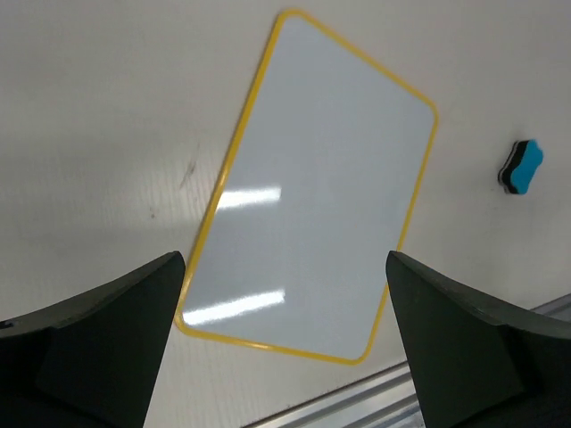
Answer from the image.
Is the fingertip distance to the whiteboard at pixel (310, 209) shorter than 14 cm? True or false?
false
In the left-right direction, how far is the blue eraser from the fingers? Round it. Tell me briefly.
Probably 31 cm to the right.
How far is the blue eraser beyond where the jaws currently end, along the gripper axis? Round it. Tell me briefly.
Still 26 cm.
